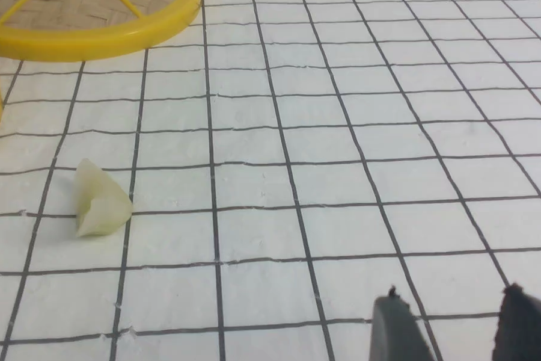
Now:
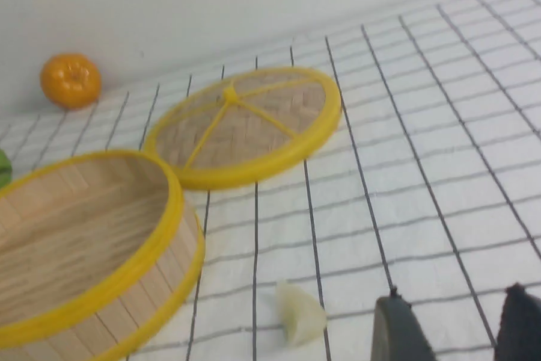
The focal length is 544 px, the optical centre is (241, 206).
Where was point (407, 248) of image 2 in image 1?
[239, 153]
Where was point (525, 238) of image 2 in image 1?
[359, 160]
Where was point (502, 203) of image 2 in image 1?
[343, 125]
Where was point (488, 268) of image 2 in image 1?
[317, 183]
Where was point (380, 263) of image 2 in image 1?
[206, 164]
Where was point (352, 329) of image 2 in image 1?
[160, 228]
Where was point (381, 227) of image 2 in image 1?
[216, 129]
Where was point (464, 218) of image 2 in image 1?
[304, 133]
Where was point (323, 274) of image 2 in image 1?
[140, 167]
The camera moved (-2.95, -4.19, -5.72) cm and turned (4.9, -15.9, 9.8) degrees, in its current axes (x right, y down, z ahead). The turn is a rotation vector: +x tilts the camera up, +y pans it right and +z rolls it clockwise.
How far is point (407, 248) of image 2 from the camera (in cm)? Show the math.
In image 1: (239, 153)
Lens distortion: small
Without the rotation = (239, 153) rotated by (-4.9, 15.9, -9.8) degrees = (387, 187)
Parallax in y = 187 - 248 = -61 px
Pixels from centre = 187 - 206 = -19 px
Depth = (focal length * move down - pixels from centre * move ahead) / parallax = (544 * (-4.19) - (-19) * (-5.72)) / (-61) = (-2279.36 - 108.68) / (-61) = -2388.04 / (-61) = 39.1 cm
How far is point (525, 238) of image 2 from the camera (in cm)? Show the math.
In image 1: (359, 160)
Lens distortion: small
Without the rotation = (359, 160) rotated by (-4.9, 15.9, -9.8) degrees = (523, 169)
Parallax in y = 169 - 238 = -69 px
Pixels from centre = 169 - 206 = -37 px
Depth = (focal length * move down - pixels from centre * move ahead) / parallax = (544 * (-4.19) - (-37) * (-5.72)) / (-69) = (-2279.36 - 211.64) / (-69) = -2491 / (-69) = 36.1 cm
